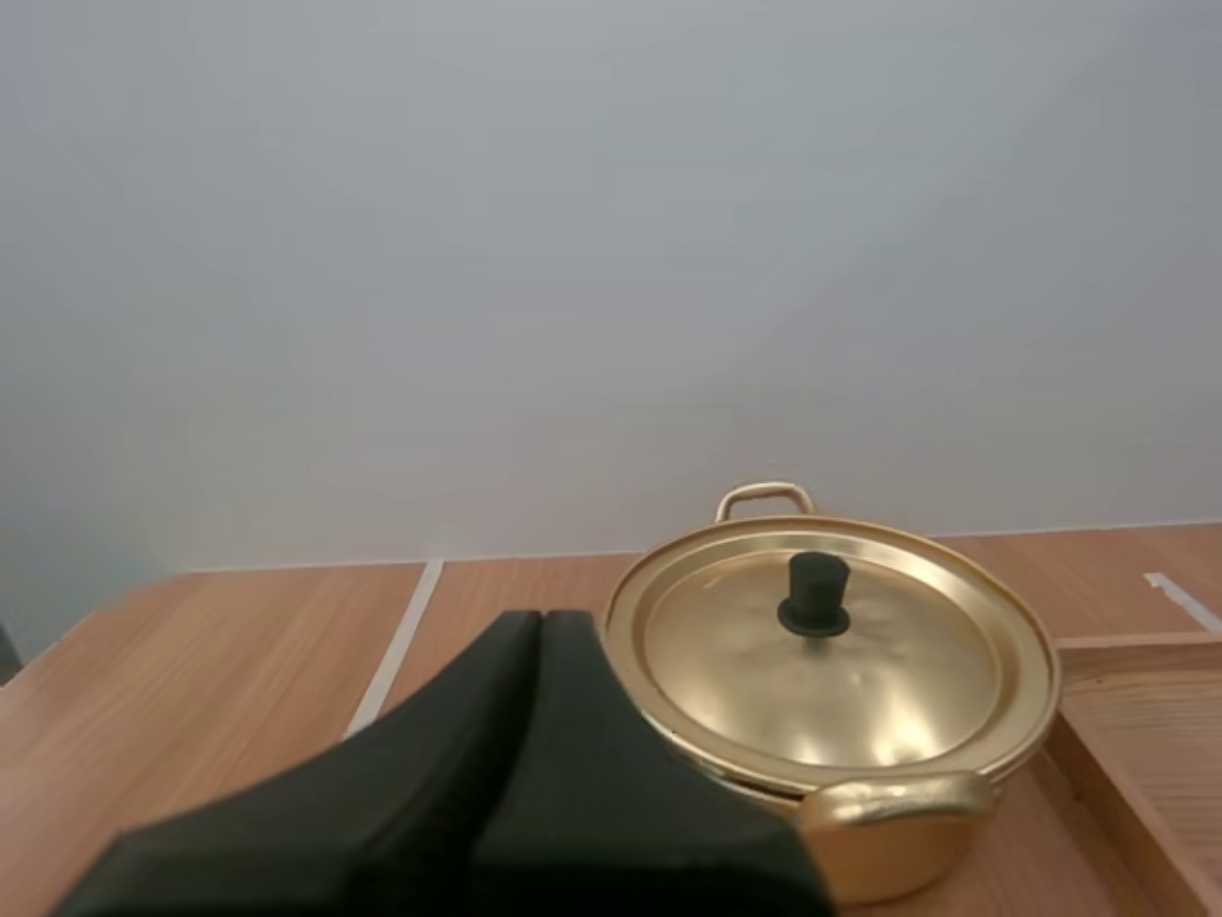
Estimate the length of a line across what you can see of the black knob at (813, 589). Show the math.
Actual span ≈ 3.2 cm
Edge pixels: (813, 553), (813, 637)
Span in pixels = 637 - 553 = 84 px
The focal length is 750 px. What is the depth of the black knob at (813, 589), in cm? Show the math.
Distance = focal length × actual span / span in pixels = 750 × 3.2 / 84 = 28.6 cm
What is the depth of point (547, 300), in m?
0.449
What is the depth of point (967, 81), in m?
0.401
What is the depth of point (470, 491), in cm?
50.0
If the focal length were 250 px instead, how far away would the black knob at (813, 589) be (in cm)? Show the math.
Distance = focal length × actual span / span in pixels = 250 × 3.2 / 84 = 9.5 cm
